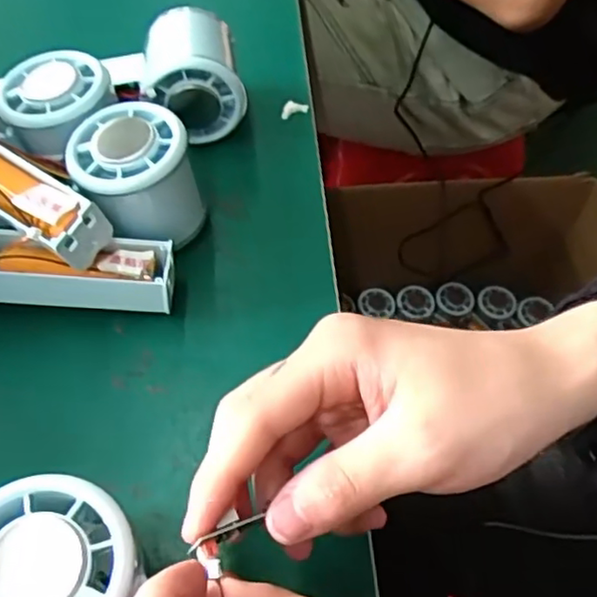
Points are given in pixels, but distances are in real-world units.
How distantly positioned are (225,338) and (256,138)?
141 millimetres

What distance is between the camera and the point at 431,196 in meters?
0.807

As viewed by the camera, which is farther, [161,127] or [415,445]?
[161,127]

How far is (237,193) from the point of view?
370mm

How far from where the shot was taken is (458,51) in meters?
0.678

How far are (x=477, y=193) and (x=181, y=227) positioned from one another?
56.7cm

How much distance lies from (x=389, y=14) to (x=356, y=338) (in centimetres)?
58.9

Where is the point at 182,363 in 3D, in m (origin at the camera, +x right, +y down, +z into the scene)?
(-0.055, 0.031, 0.303)

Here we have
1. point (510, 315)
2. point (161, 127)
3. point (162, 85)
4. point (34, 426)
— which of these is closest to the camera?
point (34, 426)

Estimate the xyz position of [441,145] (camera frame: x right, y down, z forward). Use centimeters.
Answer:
(16.9, -18.1, 75.2)

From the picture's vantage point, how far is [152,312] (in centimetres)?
31.3

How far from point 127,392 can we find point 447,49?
54.5cm

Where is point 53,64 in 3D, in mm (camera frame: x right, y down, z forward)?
(-128, -122, 333)

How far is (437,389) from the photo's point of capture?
20.2 cm

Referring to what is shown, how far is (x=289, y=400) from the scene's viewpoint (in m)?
0.207

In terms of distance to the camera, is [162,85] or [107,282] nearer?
[107,282]

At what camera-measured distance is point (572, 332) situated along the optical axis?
232 millimetres

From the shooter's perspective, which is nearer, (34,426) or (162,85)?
(34,426)

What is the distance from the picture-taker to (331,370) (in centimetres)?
21.1

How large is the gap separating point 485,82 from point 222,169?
0.431m

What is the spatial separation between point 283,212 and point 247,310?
7.6 cm

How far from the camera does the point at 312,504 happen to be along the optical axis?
202 mm

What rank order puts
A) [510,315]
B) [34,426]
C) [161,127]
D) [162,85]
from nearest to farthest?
[34,426]
[161,127]
[162,85]
[510,315]
